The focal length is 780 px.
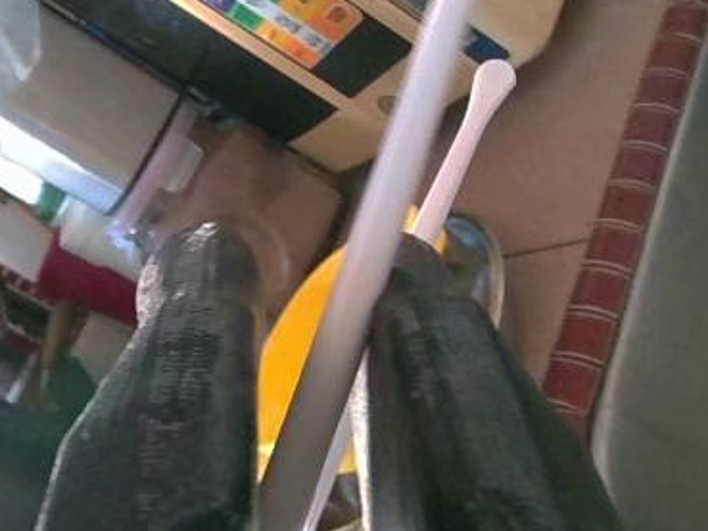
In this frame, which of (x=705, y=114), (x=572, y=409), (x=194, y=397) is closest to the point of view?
(x=194, y=397)

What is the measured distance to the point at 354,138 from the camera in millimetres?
498

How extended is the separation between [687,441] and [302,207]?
304mm

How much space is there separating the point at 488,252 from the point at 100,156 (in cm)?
30.7

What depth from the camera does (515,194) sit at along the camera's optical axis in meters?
0.375

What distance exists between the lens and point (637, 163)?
12.60 inches

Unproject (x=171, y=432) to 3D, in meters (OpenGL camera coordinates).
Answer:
(-0.015, -0.013, -0.061)

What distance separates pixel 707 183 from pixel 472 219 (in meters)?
0.092

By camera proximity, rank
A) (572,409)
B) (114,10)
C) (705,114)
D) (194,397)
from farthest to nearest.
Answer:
(114,10) > (705,114) > (572,409) > (194,397)

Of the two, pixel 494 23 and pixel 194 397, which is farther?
pixel 494 23

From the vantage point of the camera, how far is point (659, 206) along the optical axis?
31.3 centimetres

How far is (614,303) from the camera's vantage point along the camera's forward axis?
29.8 cm

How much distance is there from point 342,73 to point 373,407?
0.378 metres

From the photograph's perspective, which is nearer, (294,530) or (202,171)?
(294,530)

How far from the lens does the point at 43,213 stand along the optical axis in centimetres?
63.6

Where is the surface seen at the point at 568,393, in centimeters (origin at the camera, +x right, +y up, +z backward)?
(7.5, -4.6, -28.7)

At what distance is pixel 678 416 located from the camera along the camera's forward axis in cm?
29.4

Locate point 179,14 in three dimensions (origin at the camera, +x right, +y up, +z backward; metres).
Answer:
(-0.106, 0.152, -0.447)

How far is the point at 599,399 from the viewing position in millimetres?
285

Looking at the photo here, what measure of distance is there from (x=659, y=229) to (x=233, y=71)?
0.921 ft

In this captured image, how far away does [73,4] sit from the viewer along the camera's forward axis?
0.491m

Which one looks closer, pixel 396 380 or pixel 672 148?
pixel 396 380

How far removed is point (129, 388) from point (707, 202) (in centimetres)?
30.4
